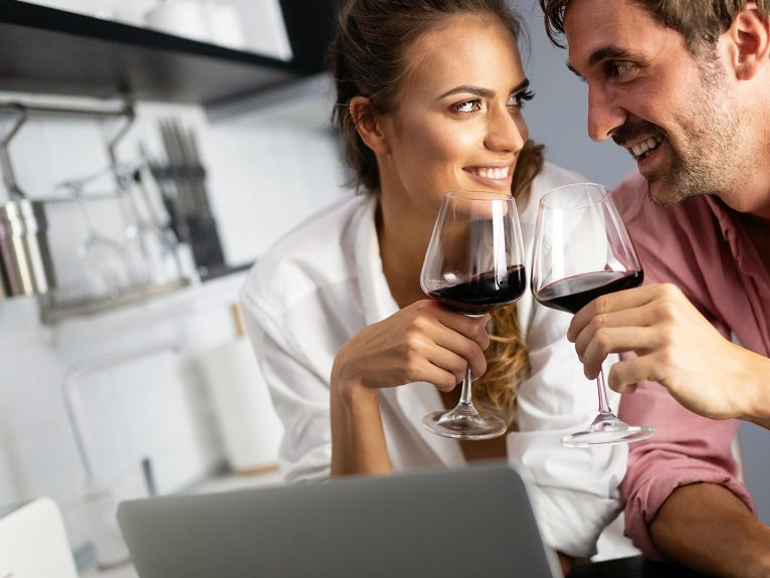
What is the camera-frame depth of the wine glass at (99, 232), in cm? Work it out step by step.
Edges: (84, 180), (100, 298)
True size across the view ≈ 27.7 cm
Size in the image = √((100 - 84)² + (298 - 180)²) = 119 px
Focal length ≈ 890 px
Distance = focal length · true size / size in the image = 890 · 27.7 / 119 = 207.2 cm
